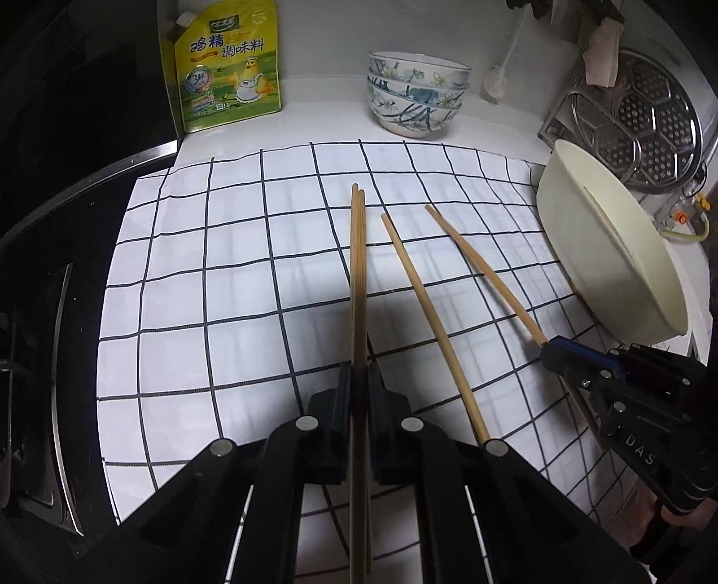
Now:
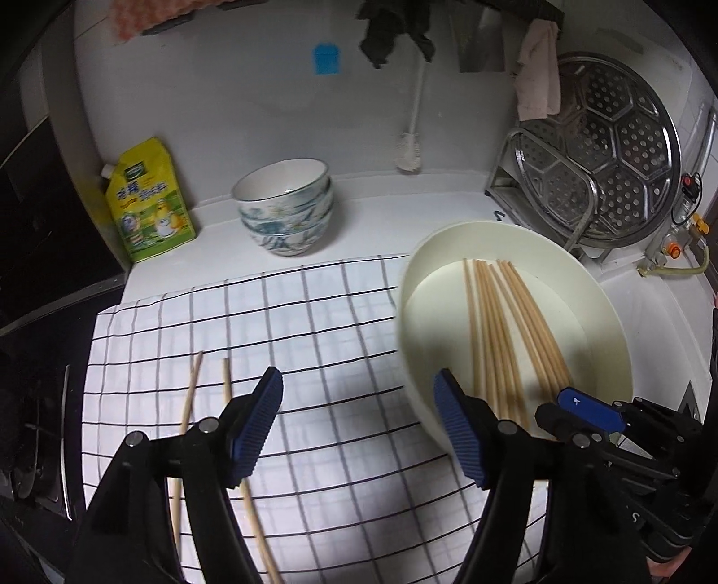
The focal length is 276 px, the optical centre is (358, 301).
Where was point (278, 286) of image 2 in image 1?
[423, 155]
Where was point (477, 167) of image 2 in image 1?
[536, 113]
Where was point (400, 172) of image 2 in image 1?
[484, 98]
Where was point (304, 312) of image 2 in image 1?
[455, 183]
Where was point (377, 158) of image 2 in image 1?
[470, 80]
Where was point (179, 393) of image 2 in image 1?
[317, 258]
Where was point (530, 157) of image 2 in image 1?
[585, 114]
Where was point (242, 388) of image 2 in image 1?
[418, 248]
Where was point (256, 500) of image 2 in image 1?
[475, 394]
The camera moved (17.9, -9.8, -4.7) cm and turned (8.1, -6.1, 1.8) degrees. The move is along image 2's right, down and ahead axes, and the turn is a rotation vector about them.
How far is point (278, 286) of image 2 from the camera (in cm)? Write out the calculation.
Match in image 1: (423, 155)
Lens distortion: too large to triangulate
Estimated depth: about 30.2 cm
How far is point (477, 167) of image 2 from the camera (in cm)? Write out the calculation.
Match in image 1: (536, 113)
Lens distortion: too large to triangulate
Estimated depth: about 44.4 cm
